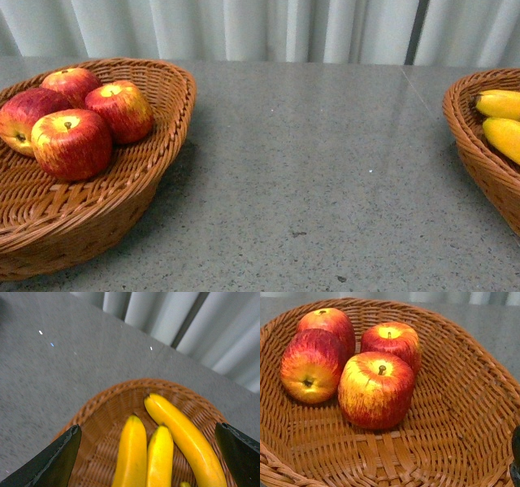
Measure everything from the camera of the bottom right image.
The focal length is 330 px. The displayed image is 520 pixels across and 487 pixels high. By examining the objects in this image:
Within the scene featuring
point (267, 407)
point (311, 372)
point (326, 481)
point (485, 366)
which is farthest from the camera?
point (485, 366)

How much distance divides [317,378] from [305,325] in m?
0.080

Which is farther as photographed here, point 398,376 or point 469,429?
point 469,429

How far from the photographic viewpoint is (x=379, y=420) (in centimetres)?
29.4

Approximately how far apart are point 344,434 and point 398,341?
11.1 cm

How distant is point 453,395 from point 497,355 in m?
0.174

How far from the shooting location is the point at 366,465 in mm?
278

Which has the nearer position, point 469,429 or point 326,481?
point 326,481

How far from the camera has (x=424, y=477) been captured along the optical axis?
0.904 feet

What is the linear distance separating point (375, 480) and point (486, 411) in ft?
0.381

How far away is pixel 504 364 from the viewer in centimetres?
47.7

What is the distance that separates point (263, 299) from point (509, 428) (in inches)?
20.94

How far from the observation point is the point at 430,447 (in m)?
0.304

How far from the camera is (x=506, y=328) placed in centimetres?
59.0

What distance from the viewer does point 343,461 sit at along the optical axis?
0.277m

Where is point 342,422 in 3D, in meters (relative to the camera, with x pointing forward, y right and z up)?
(0.319, -0.046, -0.032)

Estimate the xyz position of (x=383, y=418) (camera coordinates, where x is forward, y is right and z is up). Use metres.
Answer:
(0.293, -0.006, -0.025)

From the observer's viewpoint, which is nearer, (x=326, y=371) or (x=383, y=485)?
(x=383, y=485)

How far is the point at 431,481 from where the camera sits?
27.3 cm

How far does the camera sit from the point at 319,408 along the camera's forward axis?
1.091 ft

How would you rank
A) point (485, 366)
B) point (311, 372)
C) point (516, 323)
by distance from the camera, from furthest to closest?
point (516, 323) > point (485, 366) > point (311, 372)

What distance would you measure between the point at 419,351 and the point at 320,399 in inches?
4.62

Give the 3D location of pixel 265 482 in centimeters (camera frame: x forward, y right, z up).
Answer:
(18.6, -7.1, -5.4)
